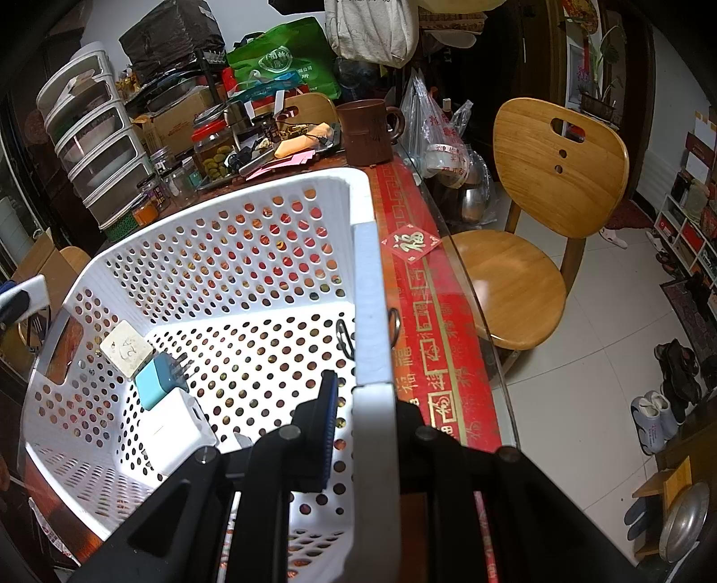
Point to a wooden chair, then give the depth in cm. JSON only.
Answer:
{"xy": [537, 215], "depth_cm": 63.5}

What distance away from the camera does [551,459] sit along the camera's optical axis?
65.8 centimetres

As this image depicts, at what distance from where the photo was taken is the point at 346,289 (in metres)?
0.228

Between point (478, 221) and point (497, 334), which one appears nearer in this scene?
point (497, 334)

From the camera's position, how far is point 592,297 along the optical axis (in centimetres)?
100.1

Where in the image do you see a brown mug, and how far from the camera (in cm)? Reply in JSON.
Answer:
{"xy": [370, 132], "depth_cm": 39.7}

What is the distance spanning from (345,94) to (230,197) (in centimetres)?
98.8

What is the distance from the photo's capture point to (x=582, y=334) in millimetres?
906

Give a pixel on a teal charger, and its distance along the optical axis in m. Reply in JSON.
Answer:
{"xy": [157, 380], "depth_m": 0.188}

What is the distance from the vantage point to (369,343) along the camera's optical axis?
0.249 feet

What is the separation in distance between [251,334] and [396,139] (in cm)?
44.2

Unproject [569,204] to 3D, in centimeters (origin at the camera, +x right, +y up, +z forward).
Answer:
(56.6, 27.2, 52.6)

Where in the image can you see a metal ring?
(397, 321)

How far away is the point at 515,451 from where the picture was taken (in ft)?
0.208

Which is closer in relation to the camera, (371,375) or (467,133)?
(371,375)

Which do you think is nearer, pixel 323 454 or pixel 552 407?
pixel 323 454

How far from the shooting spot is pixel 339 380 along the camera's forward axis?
0.199 metres

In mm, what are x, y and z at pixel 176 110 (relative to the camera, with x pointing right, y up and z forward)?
(-656, 726, 652)

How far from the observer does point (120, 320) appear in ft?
0.762

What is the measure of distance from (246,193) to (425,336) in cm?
17.5

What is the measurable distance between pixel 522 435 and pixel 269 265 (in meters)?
0.955

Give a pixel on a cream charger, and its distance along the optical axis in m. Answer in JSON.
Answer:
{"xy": [125, 350], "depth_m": 0.210}

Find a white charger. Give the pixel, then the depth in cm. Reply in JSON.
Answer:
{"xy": [175, 431], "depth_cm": 15.5}
